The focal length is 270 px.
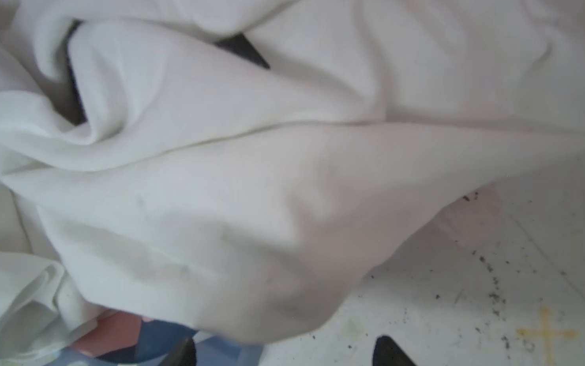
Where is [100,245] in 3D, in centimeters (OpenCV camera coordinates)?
(-8.7, 2.6, 11.5)

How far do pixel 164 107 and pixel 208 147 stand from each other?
0.060ft

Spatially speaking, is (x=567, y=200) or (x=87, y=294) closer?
(x=87, y=294)

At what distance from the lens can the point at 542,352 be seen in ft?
0.436

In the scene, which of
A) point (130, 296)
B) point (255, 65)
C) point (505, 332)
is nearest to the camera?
point (255, 65)

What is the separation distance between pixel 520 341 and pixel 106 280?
204mm

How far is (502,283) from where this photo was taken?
141 mm

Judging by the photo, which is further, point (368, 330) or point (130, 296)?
point (368, 330)

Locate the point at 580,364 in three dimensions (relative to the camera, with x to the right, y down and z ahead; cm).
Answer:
(14.2, 8.4, 13.0)

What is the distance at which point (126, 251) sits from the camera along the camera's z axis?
11.3 cm

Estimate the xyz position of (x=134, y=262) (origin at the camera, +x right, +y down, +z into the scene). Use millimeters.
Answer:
(-69, 32, 112)

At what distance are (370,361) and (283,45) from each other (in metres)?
0.152

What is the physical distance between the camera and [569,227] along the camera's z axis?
141 mm

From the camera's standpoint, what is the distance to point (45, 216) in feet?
0.385

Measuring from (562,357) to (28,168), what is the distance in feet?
0.880

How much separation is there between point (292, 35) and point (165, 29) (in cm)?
4.0

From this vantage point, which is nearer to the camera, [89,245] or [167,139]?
[167,139]

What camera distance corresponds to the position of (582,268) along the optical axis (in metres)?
0.137

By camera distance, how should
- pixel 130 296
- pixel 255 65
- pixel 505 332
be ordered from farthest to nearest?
pixel 505 332
pixel 130 296
pixel 255 65

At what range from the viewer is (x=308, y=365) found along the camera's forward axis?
0.486ft

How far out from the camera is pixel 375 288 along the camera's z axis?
0.149 metres

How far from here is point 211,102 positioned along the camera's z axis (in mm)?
85
